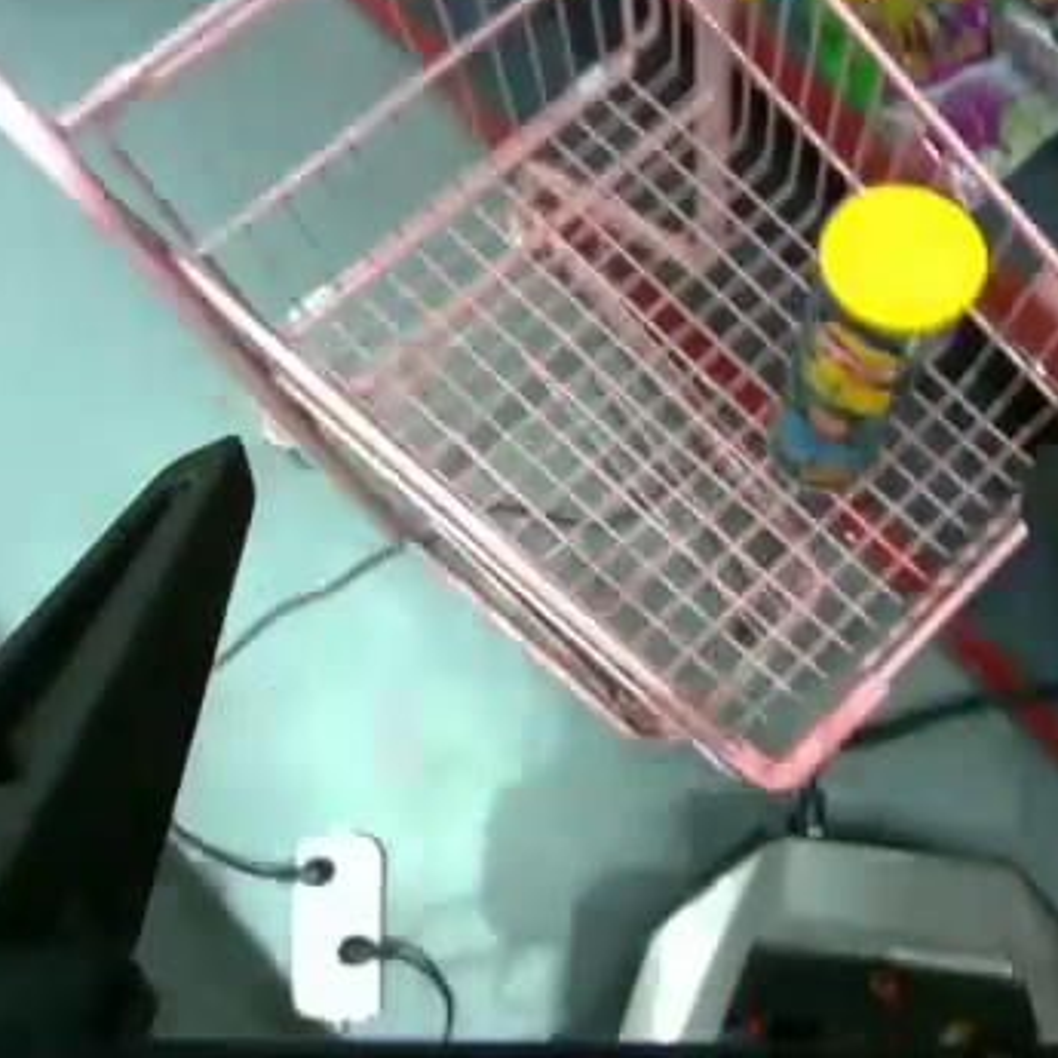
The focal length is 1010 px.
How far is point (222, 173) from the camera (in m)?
1.386
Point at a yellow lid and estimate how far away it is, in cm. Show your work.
Position in the image: (900, 246)
Endpoints: (820, 260), (985, 260)
Size in pixels = 985 - 820 = 165 px
Physical size ≈ 6.8 cm
Depth = focal length * physical size / size in pixels = 1010 * 6.8 / 165 = 41.6 cm
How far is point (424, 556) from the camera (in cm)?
120.3
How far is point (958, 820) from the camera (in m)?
1.162
